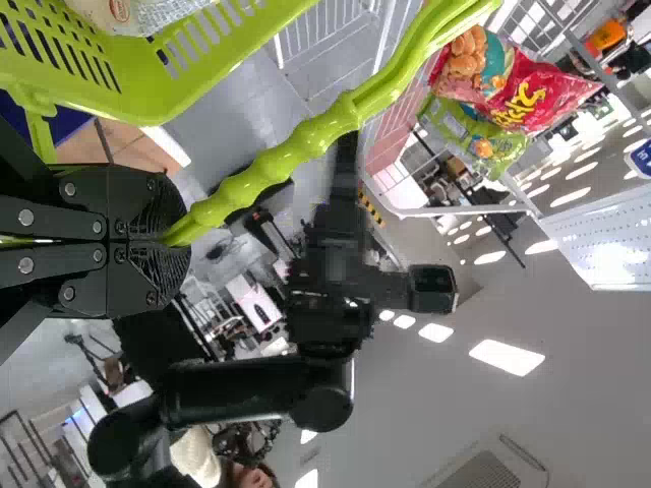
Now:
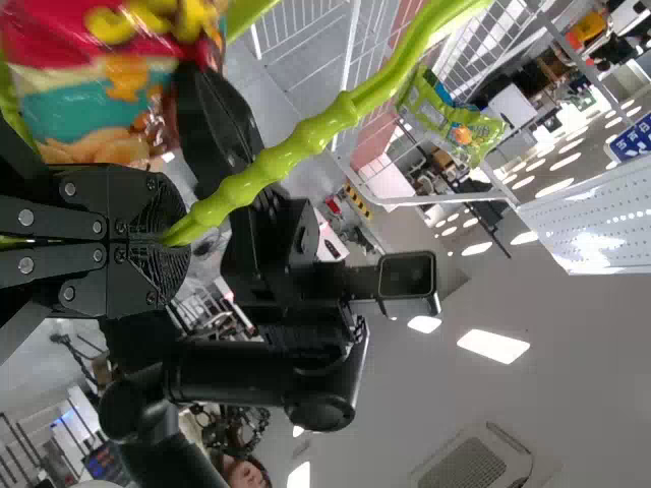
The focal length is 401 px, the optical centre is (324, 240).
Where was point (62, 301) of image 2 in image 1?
on the gripper
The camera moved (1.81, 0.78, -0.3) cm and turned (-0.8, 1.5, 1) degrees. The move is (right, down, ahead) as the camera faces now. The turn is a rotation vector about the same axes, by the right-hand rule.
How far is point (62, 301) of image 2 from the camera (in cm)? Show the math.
In image 1: it moves with the camera, so can't triangulate
Depth ~ 13.1 cm
